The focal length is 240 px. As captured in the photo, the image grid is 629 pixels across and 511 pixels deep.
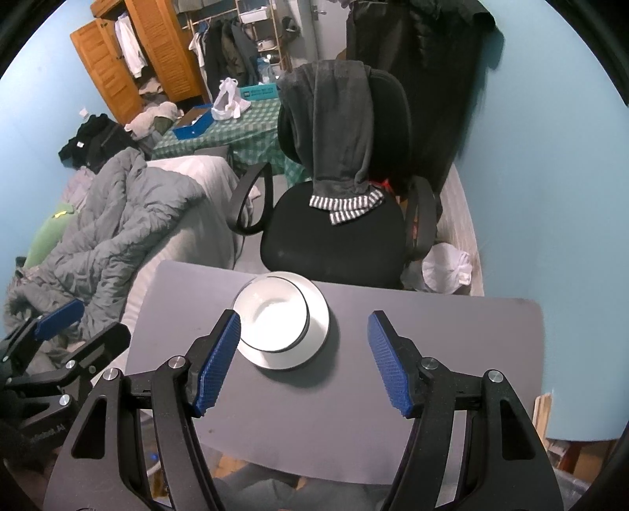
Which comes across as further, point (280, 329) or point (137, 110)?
point (137, 110)

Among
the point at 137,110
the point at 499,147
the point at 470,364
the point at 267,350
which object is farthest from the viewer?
the point at 137,110

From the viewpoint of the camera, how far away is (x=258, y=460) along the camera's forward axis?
12.40 inches

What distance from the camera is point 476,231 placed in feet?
2.448

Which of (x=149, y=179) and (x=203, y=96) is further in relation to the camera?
(x=203, y=96)

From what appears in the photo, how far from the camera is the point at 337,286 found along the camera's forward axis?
457mm

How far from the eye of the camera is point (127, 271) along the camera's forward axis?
77.6 cm

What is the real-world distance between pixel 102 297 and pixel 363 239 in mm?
1029

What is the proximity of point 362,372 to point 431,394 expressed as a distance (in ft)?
1.177

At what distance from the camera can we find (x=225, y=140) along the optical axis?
136.8cm

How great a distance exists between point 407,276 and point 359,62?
776 millimetres

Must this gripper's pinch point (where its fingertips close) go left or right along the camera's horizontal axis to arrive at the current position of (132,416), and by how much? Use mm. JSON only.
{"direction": "left", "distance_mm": 64}

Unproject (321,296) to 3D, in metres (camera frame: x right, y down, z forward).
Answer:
(0.026, 0.070, 0.402)

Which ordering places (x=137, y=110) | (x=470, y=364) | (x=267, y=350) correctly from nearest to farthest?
(x=267, y=350) → (x=470, y=364) → (x=137, y=110)

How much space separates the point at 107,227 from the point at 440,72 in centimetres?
153.7

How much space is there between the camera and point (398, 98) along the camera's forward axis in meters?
0.551

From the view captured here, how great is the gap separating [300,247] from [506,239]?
657 millimetres

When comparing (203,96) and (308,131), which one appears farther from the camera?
(203,96)

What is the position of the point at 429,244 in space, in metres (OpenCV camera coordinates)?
(0.300, -0.027, 0.538)

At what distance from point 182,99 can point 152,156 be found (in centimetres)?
74.2

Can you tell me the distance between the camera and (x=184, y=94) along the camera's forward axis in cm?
166.7

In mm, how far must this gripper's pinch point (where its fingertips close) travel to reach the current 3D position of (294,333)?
202

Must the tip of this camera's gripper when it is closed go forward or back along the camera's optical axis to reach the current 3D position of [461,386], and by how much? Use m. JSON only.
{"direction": "back", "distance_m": 0.063}

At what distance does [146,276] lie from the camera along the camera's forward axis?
0.816 m

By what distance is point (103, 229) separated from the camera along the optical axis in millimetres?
852

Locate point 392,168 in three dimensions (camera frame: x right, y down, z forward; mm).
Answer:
(287, -288, 728)

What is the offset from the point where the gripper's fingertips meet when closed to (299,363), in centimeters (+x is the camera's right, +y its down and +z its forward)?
(-1.2, 13.3, 22.6)
